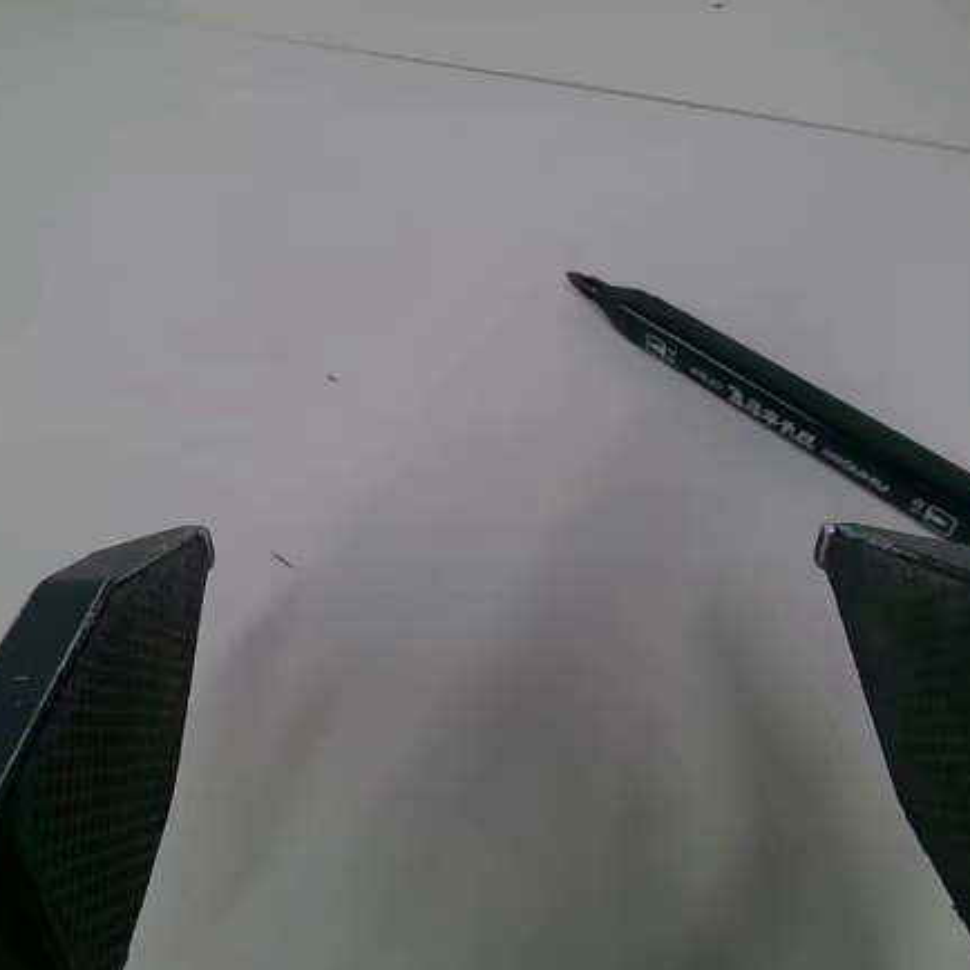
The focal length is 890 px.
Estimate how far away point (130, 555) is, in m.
0.085
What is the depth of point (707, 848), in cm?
12.7
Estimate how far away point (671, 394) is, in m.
0.190
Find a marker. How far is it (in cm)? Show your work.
Location: (785, 416)
Edges: (827, 463), (857, 410)
Apparent size = sqrt((857 - 827)^2 + (463 - 410)^2) = 61 px
Actual size ≈ 1.1 cm
Distance from the camera = focal length * actual size / apparent size = 890 * 1.1 / 61 = 16.0 cm
